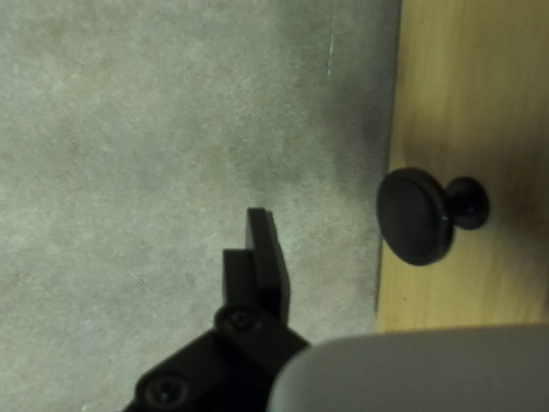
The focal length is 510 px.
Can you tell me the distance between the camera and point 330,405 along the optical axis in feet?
0.24

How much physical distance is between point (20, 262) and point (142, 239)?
0.04 metres

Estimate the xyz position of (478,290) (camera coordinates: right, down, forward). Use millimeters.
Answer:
(67, 28, 179)

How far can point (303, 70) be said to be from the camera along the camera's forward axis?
0.18 metres

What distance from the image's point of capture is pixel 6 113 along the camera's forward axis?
14.0cm

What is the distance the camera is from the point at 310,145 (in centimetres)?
19.5

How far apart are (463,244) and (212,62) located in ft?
0.34

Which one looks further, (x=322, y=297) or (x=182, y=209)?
(x=322, y=297)

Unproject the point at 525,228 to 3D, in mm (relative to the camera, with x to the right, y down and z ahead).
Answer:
(72, 7, 159)

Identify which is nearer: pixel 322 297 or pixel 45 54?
pixel 45 54

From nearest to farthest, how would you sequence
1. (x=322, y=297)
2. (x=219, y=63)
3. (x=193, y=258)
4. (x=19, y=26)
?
(x=19, y=26), (x=219, y=63), (x=193, y=258), (x=322, y=297)

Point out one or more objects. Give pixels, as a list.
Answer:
- black knob (415, 217)

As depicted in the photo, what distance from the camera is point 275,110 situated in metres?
0.18

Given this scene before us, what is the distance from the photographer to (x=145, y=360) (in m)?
0.19

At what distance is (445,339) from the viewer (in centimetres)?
8.4

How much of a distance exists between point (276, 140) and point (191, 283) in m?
0.06

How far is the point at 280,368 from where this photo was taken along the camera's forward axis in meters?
0.09

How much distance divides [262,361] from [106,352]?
10.9 cm
